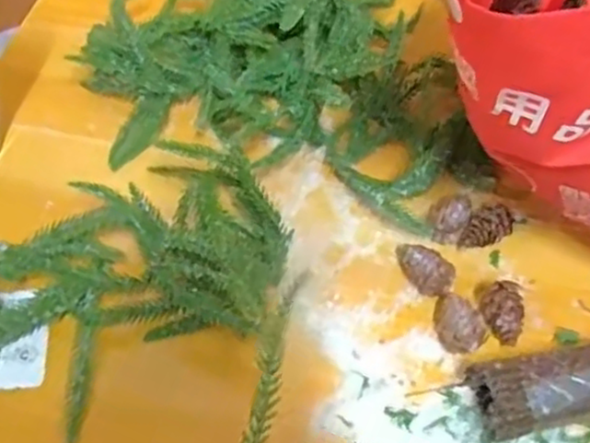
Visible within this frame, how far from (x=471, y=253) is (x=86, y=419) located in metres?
0.23

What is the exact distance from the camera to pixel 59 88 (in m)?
0.51

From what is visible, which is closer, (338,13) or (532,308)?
(532,308)

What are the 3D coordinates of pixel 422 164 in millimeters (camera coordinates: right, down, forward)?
(77, -34, 425)

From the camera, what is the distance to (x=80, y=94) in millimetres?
509

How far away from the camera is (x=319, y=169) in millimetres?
462

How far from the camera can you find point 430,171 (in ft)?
1.41

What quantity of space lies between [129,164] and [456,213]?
8.31 inches

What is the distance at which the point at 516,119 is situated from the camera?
0.30 metres

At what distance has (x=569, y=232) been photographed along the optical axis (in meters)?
0.43

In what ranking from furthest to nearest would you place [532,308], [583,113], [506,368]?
[532,308]
[506,368]
[583,113]

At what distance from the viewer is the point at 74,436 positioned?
0.37 meters

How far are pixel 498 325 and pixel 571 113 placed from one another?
0.14 metres

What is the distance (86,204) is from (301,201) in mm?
134

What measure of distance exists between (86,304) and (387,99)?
22.6 cm

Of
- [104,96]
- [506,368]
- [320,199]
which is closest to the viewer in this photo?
[506,368]

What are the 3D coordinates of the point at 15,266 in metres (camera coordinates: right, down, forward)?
(-0.154, 0.025, 0.403)

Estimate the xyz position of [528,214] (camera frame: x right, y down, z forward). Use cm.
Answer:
(14.6, -0.5, 43.6)

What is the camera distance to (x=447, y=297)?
0.39 metres

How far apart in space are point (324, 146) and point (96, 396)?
20.8 cm

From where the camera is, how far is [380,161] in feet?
1.51

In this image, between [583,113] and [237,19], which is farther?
[237,19]

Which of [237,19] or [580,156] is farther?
[237,19]
